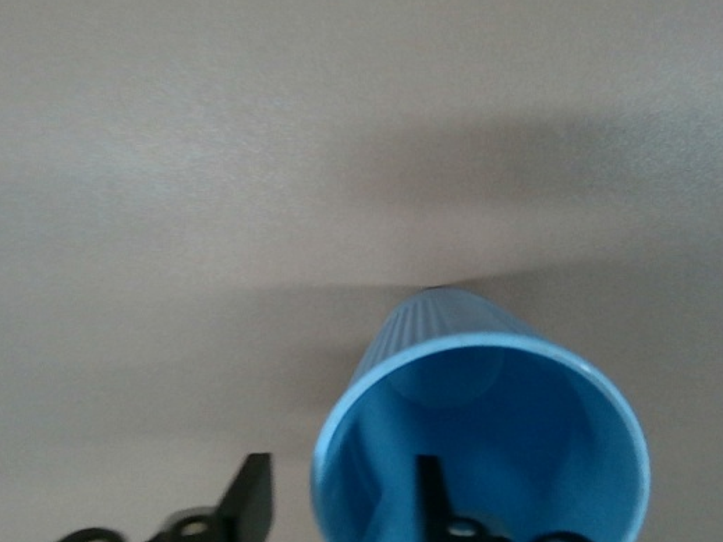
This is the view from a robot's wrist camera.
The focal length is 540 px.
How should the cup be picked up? Grip it gently by the rim or wall.
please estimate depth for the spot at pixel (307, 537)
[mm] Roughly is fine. 243 millimetres from the camera.
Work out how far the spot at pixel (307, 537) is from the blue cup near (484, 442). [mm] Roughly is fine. About 103 millimetres, straight-line.
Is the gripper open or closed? The gripper is open, with a gap between its black fingers.
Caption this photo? A blue cup with a ribbed outside stands on a plain grey surface near a black gripper.
